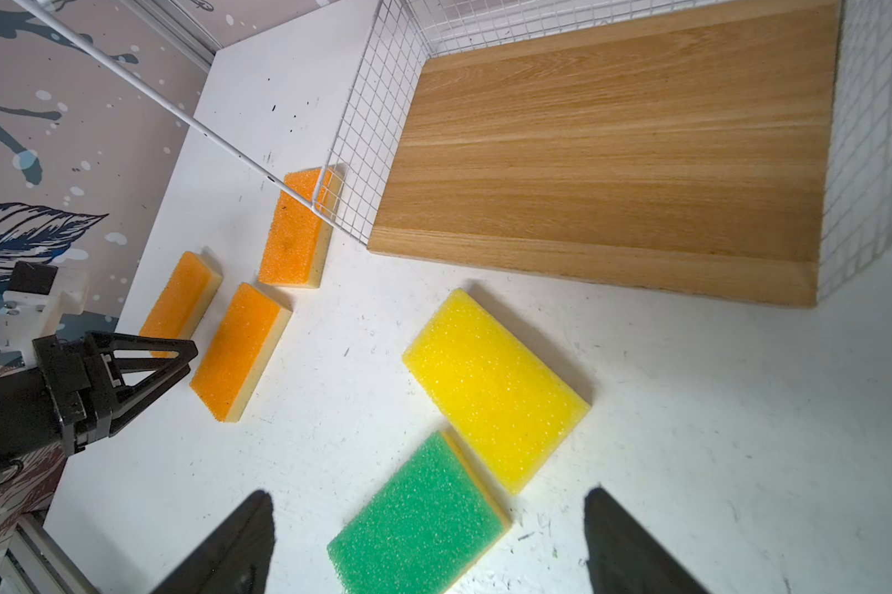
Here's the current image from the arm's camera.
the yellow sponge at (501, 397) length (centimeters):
11.3
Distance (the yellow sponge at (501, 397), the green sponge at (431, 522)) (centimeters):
8.6
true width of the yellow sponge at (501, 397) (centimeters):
6.8
